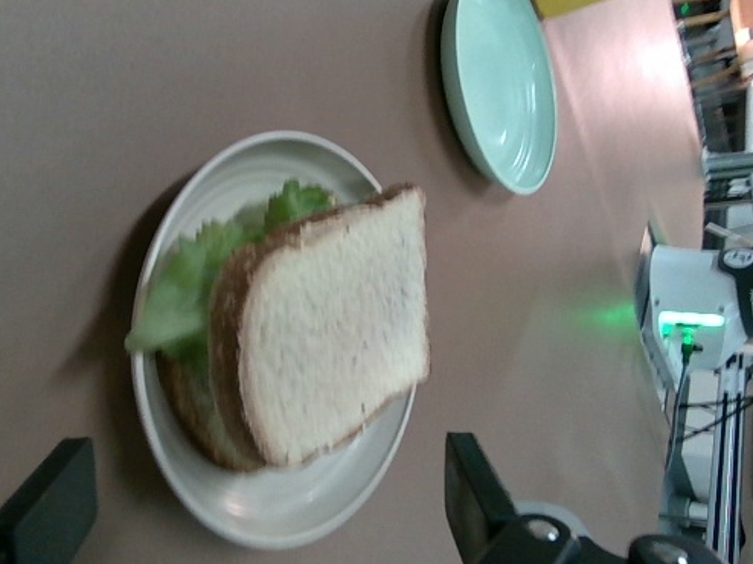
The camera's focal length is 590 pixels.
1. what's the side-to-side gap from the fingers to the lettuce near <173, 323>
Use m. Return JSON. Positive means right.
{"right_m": -0.044}
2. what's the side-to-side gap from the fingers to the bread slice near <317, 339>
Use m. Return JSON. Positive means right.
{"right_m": 0.013}
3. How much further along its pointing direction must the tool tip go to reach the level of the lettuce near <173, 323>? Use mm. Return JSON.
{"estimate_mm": 69}
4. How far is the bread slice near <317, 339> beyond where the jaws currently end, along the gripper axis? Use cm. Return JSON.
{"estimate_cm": 9.4}
